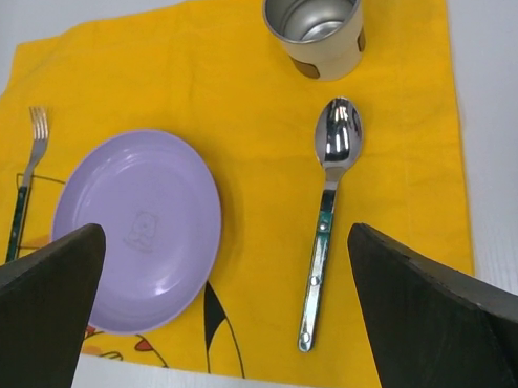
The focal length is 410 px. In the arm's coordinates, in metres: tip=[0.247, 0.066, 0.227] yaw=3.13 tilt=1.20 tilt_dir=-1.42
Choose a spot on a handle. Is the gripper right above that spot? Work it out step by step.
Handle: pixel (323, 231)
Spot straight below the gripper: (329, 271)
Error right in the image ≈ 0.000 m
Error up in the image ≈ 0.032 m
Image right, in the arm's axes = (cos(yaw), sin(yaw)) = (cos(3.13), sin(3.13)) = (-1.000, 0.012)
Image up, in the arm's axes = (-sin(yaw), cos(yaw)) = (-0.012, -1.000)
Move = error right × image right + error up × image up = 0.000 × (-1.000, 0.012) + 0.032 × (-0.012, -1.000) = (0.000, -0.032) m
Target = tip + move = (0.247, 0.066) + (0.000, -0.032) = (0.247, 0.034) m
Distance to move = √(0.000² + (-0.032)²) = 0.032 m
Lined up (within 0.02 m)? 0.032 ≥ 0.02, so no
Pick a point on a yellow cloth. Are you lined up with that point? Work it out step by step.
Yellow cloth: pixel (197, 70)
Spot straight below the gripper: (329, 271)
Error right in the image ≈ -0.125 m
Error up in the image ≈ 0.214 m
Image right, in the arm's axes = (cos(yaw), sin(yaw)) = (cos(3.13), sin(3.13)) = (-1.000, 0.012)
Image up, in the arm's axes = (-sin(yaw), cos(yaw)) = (-0.012, -1.000)
Move = error right × image right + error up × image up = -0.125 × (-1.000, 0.012) + 0.214 × (-0.012, -1.000) = (0.122, -0.215) m
Target = tip + move = (0.247, 0.066) + (0.122, -0.215) = (0.369, -0.149) m
Distance to move = √(0.122² + (-0.215)²) = 0.247 m
Lined up (within 0.02 m)? 0.247 ≥ 0.02, so no
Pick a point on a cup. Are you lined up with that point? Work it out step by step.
Cup: pixel (314, 16)
Spot straight below the gripper: (329, 271)
Error right in the image ≈ 0.007 m (measured in the arm's xy plane; from this camera angle, the point appears left of the landing spot)
Error up in the image ≈ 0.225 m
Image right, in the arm's axes = (cos(yaw), sin(yaw)) = (cos(3.13), sin(3.13)) = (-1.000, 0.012)
Image up, in the arm's axes = (-sin(yaw), cos(yaw)) = (-0.012, -1.000)
Move = error right × image right + error up × image up = 0.007 × (-1.000, 0.012) + 0.225 × (-0.012, -1.000) = (-0.010, -0.225) m
Target = tip + move = (0.247, 0.066) + (-0.010, -0.225) = (0.237, -0.159) m
Distance to move = √((-0.010)² + (-0.225)²) = 0.225 m
Lined up (within 0.02 m)? 0.225 ≥ 0.02, so no
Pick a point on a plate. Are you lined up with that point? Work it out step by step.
Plate: pixel (144, 186)
Spot straight below the gripper: (329, 271)
Error right in the image ≈ -0.184 m
Error up in the image ≈ 0.091 m
Image right, in the arm's axes = (cos(yaw), sin(yaw)) = (cos(3.13), sin(3.13)) = (-1.000, 0.012)
Image up, in the arm's axes = (-sin(yaw), cos(yaw)) = (-0.012, -1.000)
Move = error right × image right + error up × image up = -0.184 × (-1.000, 0.012) + 0.091 × (-0.012, -1.000) = (0.183, -0.093) m
Target = tip + move = (0.247, 0.066) + (0.183, -0.093) = (0.430, -0.027) m
Distance to move = √(0.183² + (-0.093)²) = 0.205 m
Lined up (within 0.02 m)? 0.205 ≥ 0.02, so no
